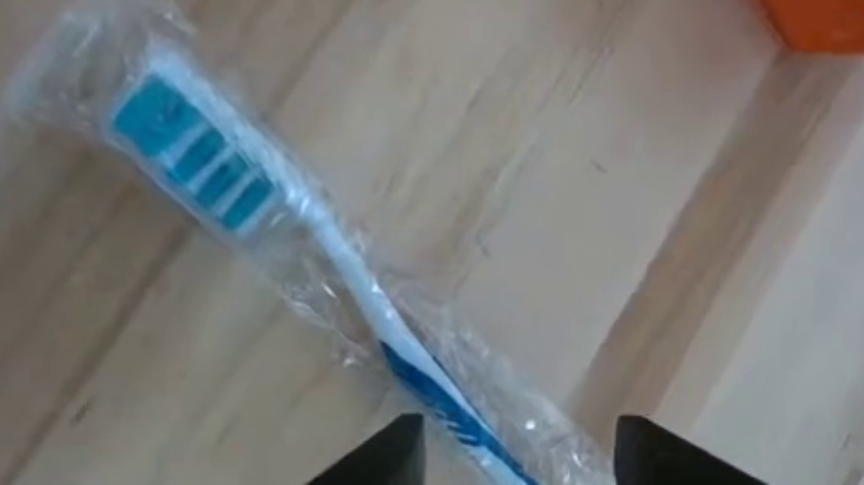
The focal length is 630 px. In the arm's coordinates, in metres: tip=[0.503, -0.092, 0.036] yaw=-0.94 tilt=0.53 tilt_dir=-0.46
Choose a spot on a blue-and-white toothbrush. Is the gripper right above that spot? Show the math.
Blue-and-white toothbrush: at (445, 399)
Spot straight below the gripper: (430, 395)
Offset right in the image: about 0.003 m
Offset up in the image: about -0.001 m
Image right, in the arm's axes = (cos(yaw), sin(yaw)) = (cos(-0.94), sin(-0.94)) = (0.590, -0.808)
Image up, in the arm's axes = (-sin(yaw), cos(yaw)) = (0.808, 0.590)
Move = offset right * image right + offset up * image up = 0.003 * (0.590, -0.808) + (-0.001) * (0.808, 0.590) = (0.001, -0.003) m
Goal = tip + move = (0.503, -0.092) + (0.001, -0.003) = (0.504, -0.095) m
Length of the move = sqrt(0.001^2 + (-0.003)^2) = 0.003 m
Lined up (within 0.02 m)? 0.003 < 0.02, so yes
